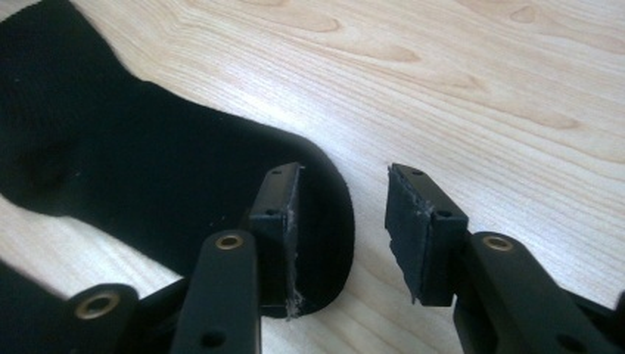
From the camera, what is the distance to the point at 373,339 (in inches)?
4.96

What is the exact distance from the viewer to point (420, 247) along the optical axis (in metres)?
0.079

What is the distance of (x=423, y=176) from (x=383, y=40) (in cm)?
11.8

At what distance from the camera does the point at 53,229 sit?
0.156 m

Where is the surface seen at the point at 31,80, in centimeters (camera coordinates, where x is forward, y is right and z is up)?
(18.8, -16.5, 5.7)

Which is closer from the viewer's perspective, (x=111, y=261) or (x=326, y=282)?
(x=326, y=282)

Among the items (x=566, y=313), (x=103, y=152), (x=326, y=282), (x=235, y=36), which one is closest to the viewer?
(x=566, y=313)

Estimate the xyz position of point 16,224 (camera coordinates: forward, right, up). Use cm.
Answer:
(15.8, -14.7, -2.4)

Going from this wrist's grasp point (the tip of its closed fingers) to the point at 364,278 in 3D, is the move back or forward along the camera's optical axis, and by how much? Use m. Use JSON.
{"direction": "forward", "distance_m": 0.023}

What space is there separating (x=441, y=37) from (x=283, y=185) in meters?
0.148

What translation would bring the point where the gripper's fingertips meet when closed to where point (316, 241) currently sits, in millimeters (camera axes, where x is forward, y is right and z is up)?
(12, -7, -18)

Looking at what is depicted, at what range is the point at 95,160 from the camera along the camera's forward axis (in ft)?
0.539

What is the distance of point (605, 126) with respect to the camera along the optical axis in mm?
152

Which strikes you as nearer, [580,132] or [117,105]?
[580,132]

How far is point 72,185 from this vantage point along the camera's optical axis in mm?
160

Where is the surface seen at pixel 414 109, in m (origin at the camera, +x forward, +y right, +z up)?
(0.164, 0.053, 0.034)

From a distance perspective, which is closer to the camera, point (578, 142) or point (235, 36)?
point (578, 142)

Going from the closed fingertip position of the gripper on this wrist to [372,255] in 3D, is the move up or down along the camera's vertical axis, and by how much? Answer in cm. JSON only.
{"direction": "down", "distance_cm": 2.8}

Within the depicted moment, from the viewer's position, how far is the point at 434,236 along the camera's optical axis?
7.4 centimetres

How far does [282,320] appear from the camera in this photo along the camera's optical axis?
12.7 centimetres

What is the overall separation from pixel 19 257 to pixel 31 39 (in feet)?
0.450

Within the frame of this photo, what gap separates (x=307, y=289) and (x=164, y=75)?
14.9cm

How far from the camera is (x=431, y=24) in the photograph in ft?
0.608

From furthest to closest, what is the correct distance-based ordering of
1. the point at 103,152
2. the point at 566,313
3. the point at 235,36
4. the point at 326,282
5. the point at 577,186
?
the point at 235,36
the point at 103,152
the point at 577,186
the point at 326,282
the point at 566,313

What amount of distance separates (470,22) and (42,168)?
24.7 cm

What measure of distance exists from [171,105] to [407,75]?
0.130 m

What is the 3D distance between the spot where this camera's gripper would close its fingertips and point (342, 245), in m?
0.026
